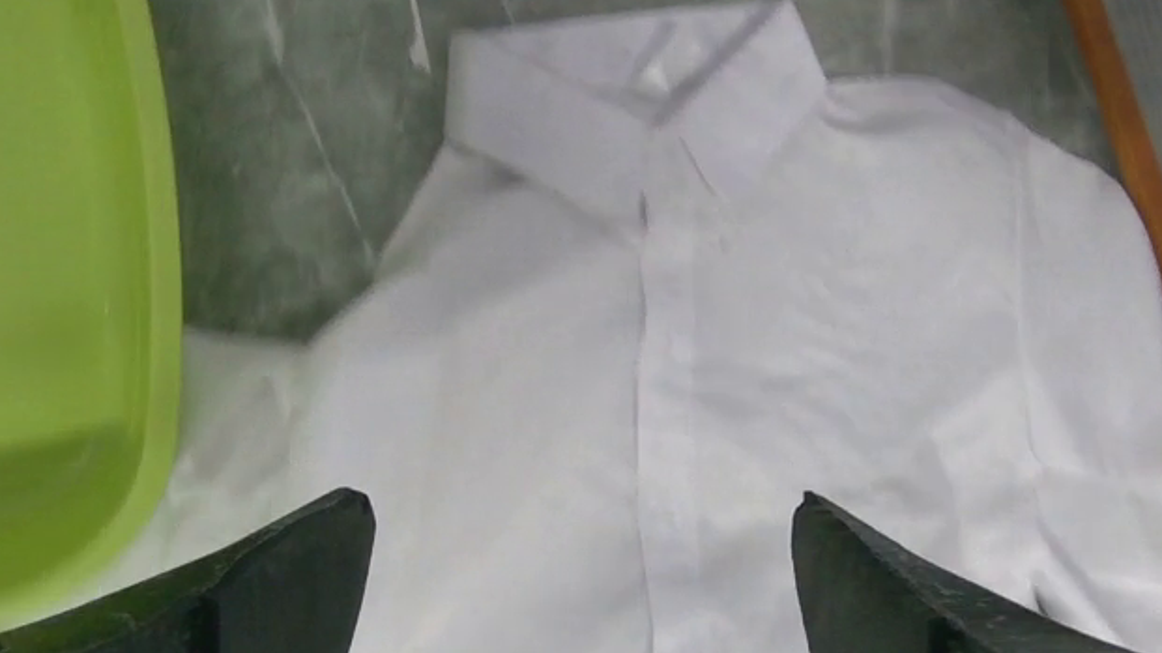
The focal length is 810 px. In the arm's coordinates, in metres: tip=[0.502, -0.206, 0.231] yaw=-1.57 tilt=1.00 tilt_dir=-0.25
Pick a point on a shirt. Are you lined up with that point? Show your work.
Shirt: at (756, 332)
Going straight down, the gripper lands at: (429, 481)
Gap right in the picture ≈ 0.160 m
Gap up in the picture ≈ 0.074 m
Picture right, in the arm's axes = (cos(yaw), sin(yaw)) = (cos(-1.57), sin(-1.57)) = (0.001, -1.000)
Picture up, in the arm's axes = (-sin(yaw), cos(yaw)) = (1.000, 0.001)
Move = gap right · picture right + gap up · picture up = 0.160 · (0.001, -1.000) + 0.074 · (1.000, 0.001) = (0.074, -0.160) m
New position = tip + move = (0.502, -0.206) + (0.074, -0.160) = (0.576, -0.366) m
Length of the move = √(0.074² + (-0.160)²) = 0.176 m
Lined up (within 0.02 m)? 0.176 ≥ 0.02, so no
